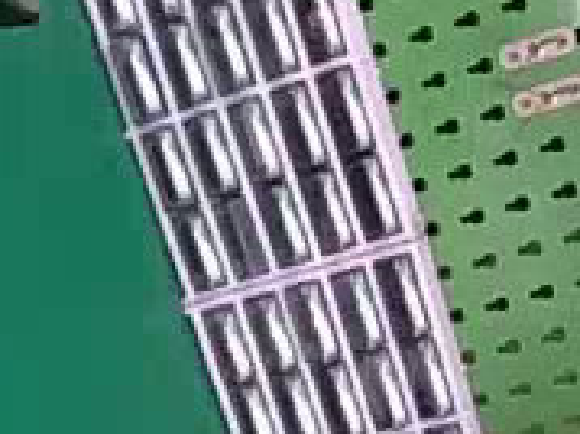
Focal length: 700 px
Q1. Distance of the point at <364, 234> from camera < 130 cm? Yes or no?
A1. Yes

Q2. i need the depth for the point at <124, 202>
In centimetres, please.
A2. Somewhere near 62.2 cm.

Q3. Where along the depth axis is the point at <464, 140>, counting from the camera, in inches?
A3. 29.0 in.

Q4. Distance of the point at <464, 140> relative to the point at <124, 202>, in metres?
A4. Close to 0.353 m.

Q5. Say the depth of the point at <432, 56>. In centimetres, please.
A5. It's roughly 73.6 cm from the lens.

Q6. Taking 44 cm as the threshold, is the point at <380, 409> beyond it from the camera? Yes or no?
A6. Yes

